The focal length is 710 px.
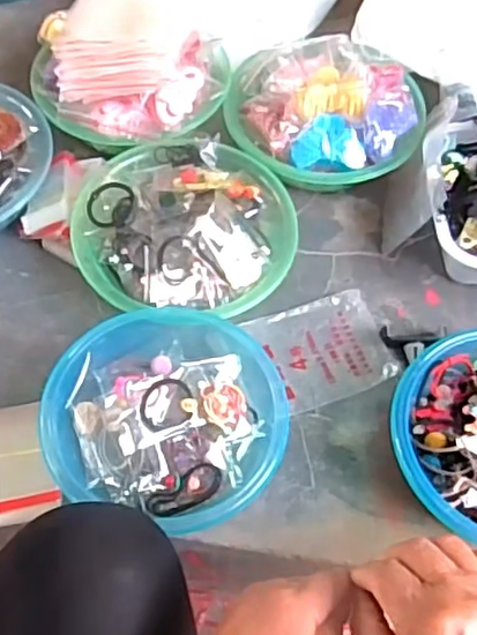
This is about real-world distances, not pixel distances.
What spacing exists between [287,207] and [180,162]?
0.437ft

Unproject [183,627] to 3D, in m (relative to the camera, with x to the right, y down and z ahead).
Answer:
(-0.036, 0.202, 0.450)

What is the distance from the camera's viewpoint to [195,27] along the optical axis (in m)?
0.901

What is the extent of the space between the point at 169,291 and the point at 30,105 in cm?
29.8

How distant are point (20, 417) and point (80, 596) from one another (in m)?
0.371

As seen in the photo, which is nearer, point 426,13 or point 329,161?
point 329,161

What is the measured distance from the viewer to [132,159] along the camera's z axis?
2.683 feet

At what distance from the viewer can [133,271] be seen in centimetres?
75.5

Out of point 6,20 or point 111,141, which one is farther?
point 6,20

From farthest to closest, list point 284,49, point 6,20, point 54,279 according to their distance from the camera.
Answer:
1. point 6,20
2. point 284,49
3. point 54,279

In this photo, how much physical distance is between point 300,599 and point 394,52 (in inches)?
31.90

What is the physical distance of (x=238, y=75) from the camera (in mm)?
909

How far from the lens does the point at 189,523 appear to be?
653 mm

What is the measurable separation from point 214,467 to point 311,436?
0.121 meters

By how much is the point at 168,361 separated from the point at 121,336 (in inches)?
2.03

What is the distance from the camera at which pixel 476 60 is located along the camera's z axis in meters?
0.978

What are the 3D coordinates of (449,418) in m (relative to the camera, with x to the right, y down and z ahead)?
(0.205, 0.099, 0.686)

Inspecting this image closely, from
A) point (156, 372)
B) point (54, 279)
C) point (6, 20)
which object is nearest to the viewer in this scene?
point (156, 372)

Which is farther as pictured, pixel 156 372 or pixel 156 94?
pixel 156 94

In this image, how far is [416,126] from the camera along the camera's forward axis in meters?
0.859

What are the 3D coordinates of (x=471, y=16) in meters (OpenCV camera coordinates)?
(0.314, -0.403, 0.996)

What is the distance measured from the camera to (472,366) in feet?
2.353

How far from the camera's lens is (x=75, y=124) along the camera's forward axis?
83.9 centimetres
